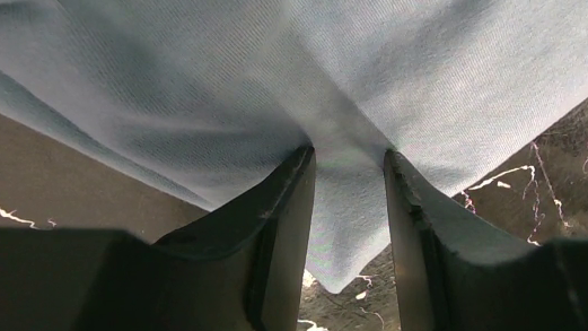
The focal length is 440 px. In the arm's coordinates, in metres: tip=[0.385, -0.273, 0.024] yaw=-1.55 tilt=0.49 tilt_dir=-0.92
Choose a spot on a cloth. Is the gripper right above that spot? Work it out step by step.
Cloth: at (219, 0)
Spot straight below the gripper: (347, 160)
Offset right in the picture: about -0.034 m
Offset up in the picture: about 0.063 m
Picture right, in the arm's axes = (cos(yaw), sin(yaw)) = (cos(-1.55), sin(-1.55)) = (0.021, -1.000)
Picture up, in the arm's axes = (-sin(yaw), cos(yaw)) = (1.000, 0.021)
Move = offset right * picture right + offset up * picture up = -0.034 * (0.021, -1.000) + 0.063 * (1.000, 0.021) = (0.062, 0.035) m
Target = tip + move = (0.385, -0.273) + (0.062, 0.035) = (0.447, -0.238) m
Distance to move = sqrt(0.062^2 + 0.035^2) = 0.071 m
Lined up (within 0.02 m)? 0.071 >= 0.02, so no
